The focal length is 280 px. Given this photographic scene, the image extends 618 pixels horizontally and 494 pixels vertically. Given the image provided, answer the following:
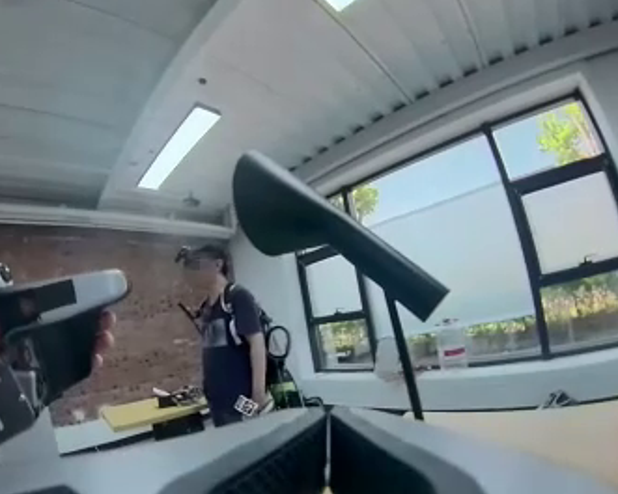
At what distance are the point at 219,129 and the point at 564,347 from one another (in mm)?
3520

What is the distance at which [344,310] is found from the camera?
3226 millimetres

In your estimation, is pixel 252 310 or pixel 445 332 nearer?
pixel 252 310

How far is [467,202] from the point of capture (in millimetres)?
2371

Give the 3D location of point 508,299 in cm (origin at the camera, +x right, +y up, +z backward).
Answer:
(170.7, -42.8, -204.1)

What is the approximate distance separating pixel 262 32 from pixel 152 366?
3510 millimetres

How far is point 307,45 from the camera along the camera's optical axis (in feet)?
5.627

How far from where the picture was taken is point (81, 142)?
2.138m

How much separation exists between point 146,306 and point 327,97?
3.067m

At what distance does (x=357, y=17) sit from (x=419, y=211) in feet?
5.940

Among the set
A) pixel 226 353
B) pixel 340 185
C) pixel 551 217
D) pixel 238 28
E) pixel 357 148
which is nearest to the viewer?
pixel 226 353

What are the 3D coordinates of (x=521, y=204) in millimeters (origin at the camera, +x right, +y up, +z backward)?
(1802, 399, -2019)

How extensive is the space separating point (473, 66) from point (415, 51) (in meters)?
0.590

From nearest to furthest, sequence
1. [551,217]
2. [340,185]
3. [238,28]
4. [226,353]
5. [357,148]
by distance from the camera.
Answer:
1. [226,353]
2. [238,28]
3. [551,217]
4. [357,148]
5. [340,185]

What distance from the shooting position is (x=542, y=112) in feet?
6.272

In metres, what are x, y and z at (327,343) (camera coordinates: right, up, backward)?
(0.227, -1.221, -3.388)

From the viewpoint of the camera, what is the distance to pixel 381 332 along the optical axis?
2859mm

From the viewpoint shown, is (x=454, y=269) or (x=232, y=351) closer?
(x=232, y=351)

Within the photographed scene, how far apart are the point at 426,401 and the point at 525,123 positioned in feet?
8.871

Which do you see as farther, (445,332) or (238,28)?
(445,332)

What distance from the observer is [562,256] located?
5.817ft

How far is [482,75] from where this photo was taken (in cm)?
196.5

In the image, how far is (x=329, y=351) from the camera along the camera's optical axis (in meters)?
3.357
